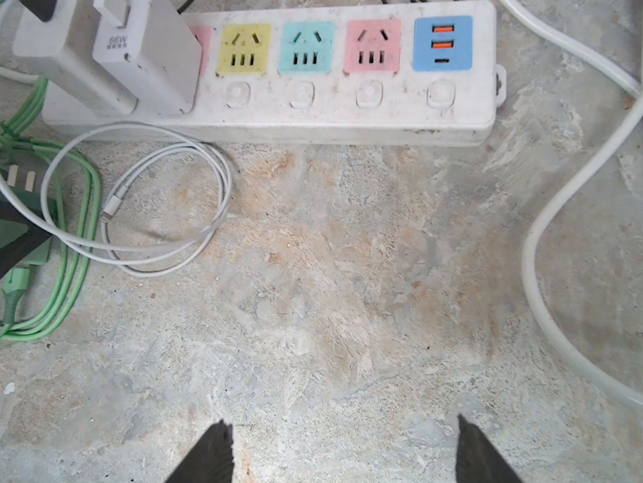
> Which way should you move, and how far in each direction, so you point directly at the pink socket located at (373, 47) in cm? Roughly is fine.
2 right, 8 up
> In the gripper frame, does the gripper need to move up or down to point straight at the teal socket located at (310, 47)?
up
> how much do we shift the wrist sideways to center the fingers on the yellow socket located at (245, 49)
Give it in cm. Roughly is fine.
6 left
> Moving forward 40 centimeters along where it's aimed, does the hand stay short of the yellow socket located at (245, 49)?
No.
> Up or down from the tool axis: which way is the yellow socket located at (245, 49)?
up
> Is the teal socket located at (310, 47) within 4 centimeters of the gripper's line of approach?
No.
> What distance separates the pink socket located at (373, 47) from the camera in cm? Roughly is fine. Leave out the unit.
23
